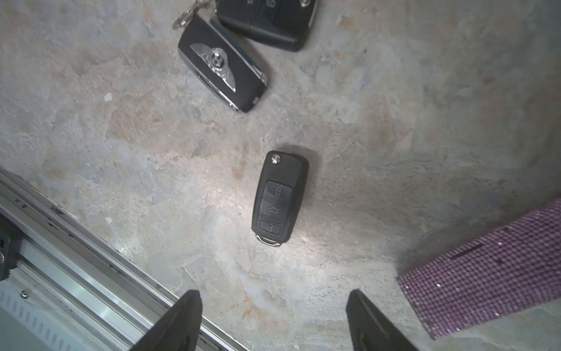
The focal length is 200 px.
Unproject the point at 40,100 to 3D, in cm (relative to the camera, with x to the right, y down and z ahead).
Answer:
(-23.6, -8.0, 20.0)

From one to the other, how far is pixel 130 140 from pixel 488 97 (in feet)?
0.900

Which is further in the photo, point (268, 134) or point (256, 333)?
point (256, 333)

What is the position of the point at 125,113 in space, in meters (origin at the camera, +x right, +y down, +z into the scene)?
(-0.136, -0.060, 0.181)

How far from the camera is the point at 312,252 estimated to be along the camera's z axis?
6.42 inches

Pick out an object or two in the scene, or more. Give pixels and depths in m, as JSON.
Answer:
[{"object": "winged-logo key", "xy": [221, 65], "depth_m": 0.138}, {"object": "glittery purple microphone", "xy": [486, 267], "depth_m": 0.111}, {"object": "three-button flip key", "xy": [281, 197], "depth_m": 0.144}]

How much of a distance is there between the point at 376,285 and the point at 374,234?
3.9 cm

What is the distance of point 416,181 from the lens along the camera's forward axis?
0.453 feet

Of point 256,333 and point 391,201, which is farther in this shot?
point 256,333

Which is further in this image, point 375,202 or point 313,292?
point 313,292

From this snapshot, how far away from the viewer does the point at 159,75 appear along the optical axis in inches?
6.60

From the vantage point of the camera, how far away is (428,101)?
12.9 cm

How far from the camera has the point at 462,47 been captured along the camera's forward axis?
4.76 inches

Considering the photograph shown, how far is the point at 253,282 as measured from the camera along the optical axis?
17.9cm

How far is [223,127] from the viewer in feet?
0.533

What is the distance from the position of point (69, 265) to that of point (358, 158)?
0.327 meters

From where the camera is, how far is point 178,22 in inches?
6.12

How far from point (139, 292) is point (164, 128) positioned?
17.0 centimetres
